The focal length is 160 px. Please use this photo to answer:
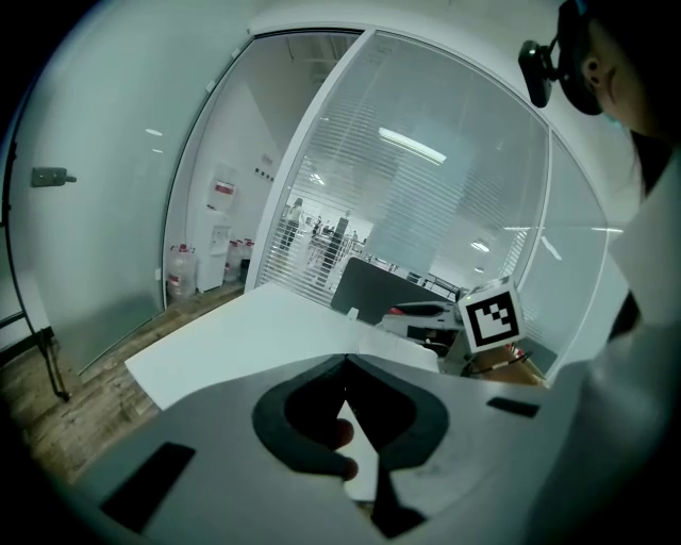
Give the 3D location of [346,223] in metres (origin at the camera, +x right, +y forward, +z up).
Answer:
(0.014, 0.666, 0.217)

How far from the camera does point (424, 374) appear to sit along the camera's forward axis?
0.234 ft

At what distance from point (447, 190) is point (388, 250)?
383 mm

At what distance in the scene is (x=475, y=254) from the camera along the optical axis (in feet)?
2.06

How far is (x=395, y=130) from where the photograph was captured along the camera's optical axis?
54.3 cm

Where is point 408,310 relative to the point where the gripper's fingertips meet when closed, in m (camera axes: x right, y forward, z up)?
(0.108, 0.163, -0.012)

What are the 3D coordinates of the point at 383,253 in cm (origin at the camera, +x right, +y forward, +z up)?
(17.6, 68.2, 8.7)

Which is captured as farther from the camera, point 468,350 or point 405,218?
point 405,218

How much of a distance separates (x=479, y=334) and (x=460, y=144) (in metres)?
0.85

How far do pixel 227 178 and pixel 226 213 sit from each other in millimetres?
381

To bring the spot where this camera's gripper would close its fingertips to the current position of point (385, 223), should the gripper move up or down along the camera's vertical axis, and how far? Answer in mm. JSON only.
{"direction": "up", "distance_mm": 269}

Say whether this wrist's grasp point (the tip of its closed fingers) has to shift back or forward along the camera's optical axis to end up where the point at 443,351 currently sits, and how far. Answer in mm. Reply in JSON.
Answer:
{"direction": "forward", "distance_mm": 82}

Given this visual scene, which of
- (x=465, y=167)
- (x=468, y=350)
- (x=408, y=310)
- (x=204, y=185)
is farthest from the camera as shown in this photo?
(x=204, y=185)

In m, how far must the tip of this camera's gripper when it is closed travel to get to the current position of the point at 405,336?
0.14

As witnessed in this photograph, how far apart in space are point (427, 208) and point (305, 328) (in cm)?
67.8

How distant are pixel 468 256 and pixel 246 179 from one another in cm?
229.2

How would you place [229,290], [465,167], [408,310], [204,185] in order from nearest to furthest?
1. [408,310]
2. [465,167]
3. [204,185]
4. [229,290]

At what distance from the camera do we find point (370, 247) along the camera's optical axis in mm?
681

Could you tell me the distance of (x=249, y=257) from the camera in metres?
2.12

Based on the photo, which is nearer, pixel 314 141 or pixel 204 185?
pixel 314 141

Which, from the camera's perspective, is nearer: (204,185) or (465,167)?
(465,167)

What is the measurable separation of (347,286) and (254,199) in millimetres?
2061

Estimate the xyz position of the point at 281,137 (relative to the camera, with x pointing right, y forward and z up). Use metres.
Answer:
(-0.897, 1.835, 1.980)

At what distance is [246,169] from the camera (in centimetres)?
155.3

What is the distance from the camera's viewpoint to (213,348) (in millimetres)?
281

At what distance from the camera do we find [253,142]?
1.44m

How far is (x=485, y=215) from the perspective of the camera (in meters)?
0.58
